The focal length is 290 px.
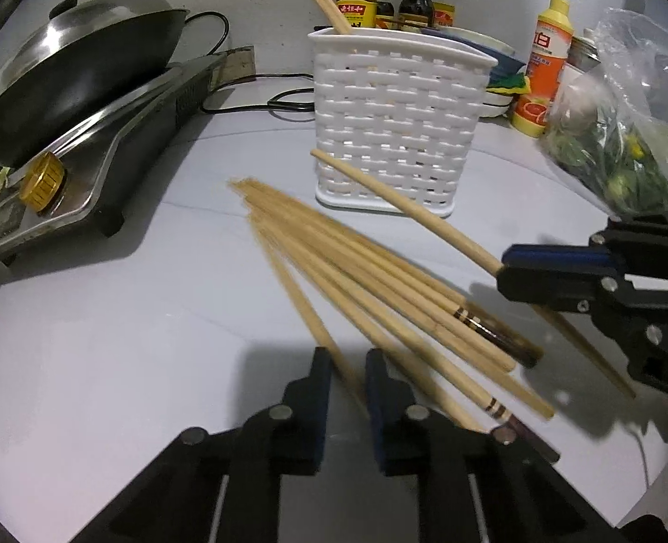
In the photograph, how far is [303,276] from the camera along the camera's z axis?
0.533 ft

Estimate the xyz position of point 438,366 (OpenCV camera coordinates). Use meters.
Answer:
(0.049, 0.044, 0.124)

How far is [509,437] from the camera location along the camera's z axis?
0.060m

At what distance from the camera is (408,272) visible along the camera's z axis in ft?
0.514

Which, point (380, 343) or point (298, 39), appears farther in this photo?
point (298, 39)

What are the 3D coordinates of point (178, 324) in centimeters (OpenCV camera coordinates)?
(-8.8, 2.9, 14.4)

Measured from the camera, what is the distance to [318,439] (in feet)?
0.230

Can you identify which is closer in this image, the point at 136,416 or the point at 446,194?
the point at 136,416

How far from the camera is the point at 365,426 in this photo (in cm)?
11.2

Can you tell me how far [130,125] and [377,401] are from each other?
231mm

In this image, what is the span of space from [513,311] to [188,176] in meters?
0.286

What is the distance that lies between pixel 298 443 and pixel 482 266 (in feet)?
0.329

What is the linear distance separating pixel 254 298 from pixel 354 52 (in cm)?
14.2

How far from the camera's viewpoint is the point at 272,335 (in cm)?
14.0

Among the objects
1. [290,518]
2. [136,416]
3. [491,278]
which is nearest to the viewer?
[290,518]

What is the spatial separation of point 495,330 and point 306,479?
0.381 ft

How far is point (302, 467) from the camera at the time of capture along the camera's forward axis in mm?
63

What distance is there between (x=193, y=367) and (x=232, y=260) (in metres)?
0.071

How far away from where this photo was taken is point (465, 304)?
14.1cm

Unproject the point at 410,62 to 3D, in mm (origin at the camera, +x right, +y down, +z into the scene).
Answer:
(37, -106, 113)

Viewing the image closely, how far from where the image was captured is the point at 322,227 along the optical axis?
0.181m

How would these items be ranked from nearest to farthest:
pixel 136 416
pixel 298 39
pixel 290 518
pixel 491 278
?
pixel 290 518 < pixel 136 416 < pixel 491 278 < pixel 298 39

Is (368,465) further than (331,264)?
No
